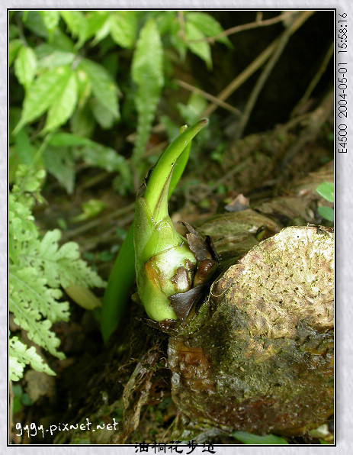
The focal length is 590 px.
- Let me know whether the green sprout seen at (152, 243) exceeds 0.05 m in width.
- Nope.
- Let me know whether the background leaf seen at (147, 83) exceeds 0.009 m in width.
- Yep.
- Let's figure out how wide the brown twig seen at (269, 69) is.
- Roughly 0.005 m.
- How long is the green sprout seen at (152, 243) physically?
- Roughly 0.095 m.
